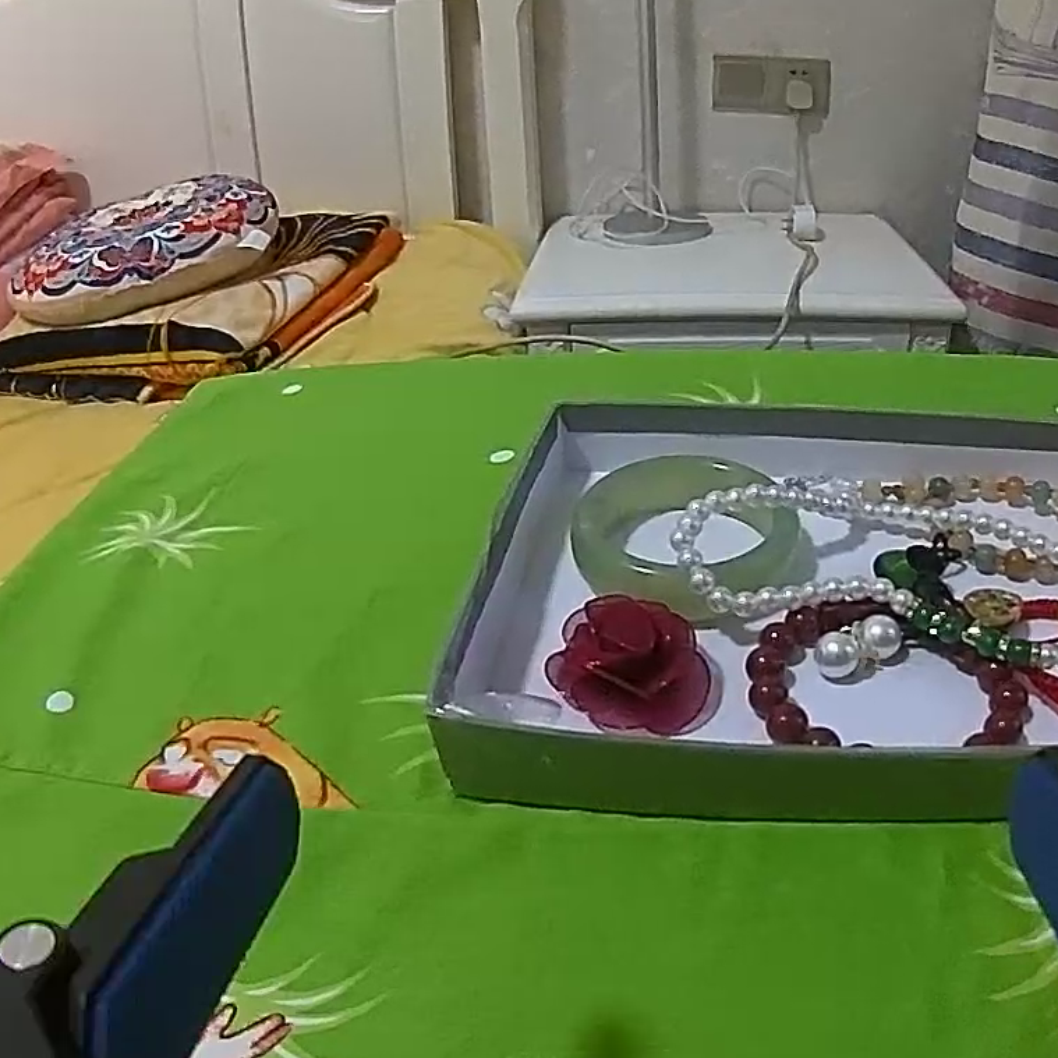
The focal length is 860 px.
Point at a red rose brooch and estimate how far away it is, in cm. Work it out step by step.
Location: (630, 664)
Edges: (563, 630), (706, 707)
Size in pixels = √((706 − 563)² + (707 − 630)²) = 162 px
Actual size ≈ 4.6 cm
Distance from the camera = focal length × actual size / size in pixels = 860 × 4.6 / 162 = 24.4 cm
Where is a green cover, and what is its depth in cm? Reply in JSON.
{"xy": [537, 1016], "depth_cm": 16.9}
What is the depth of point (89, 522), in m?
0.326
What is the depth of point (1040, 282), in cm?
95.7
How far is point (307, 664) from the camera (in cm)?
26.2
